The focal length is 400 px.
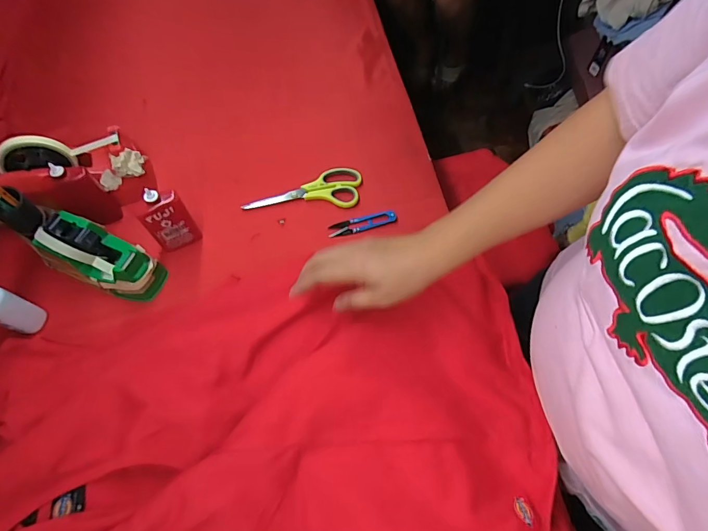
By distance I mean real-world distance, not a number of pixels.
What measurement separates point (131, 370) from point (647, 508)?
0.50m

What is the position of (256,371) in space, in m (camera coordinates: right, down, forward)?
(-0.116, 0.126, 0.474)

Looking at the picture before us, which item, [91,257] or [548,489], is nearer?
[548,489]

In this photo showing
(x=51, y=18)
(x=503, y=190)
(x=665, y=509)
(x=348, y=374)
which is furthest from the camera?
(x=51, y=18)

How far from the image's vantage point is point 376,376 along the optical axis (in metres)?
0.47

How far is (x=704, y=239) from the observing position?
0.19m

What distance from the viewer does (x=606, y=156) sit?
36.9 centimetres

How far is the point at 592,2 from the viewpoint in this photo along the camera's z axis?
47.10 inches

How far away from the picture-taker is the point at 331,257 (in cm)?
45.4

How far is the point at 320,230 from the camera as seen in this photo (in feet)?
1.97

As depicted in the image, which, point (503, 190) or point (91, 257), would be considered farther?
point (91, 257)

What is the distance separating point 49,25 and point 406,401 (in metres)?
1.04

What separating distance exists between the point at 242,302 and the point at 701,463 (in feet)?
1.51

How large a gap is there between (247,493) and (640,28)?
139.3 cm

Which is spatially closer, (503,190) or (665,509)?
(665,509)

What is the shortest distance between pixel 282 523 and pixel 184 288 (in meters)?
0.31

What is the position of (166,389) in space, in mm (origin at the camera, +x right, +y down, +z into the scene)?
(-213, 141, 454)

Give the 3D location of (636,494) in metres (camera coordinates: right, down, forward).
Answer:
(0.195, 0.159, 0.276)

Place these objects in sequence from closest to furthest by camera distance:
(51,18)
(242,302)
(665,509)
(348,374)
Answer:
(665,509)
(348,374)
(242,302)
(51,18)

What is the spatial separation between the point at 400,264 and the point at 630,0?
1201 millimetres

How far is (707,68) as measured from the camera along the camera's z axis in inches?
8.35

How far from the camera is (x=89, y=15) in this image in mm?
874

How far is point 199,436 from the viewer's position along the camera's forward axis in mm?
434
